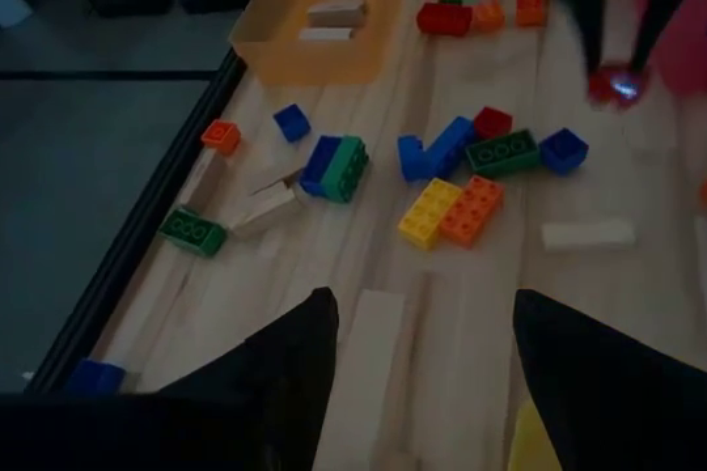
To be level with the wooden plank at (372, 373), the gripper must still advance 7.5 inches.
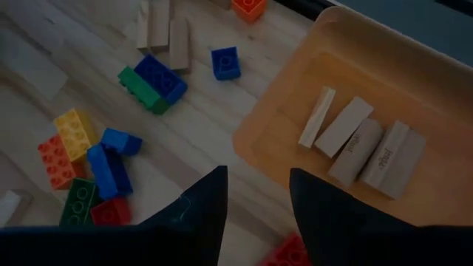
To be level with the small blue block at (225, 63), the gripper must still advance 8.4 inches.
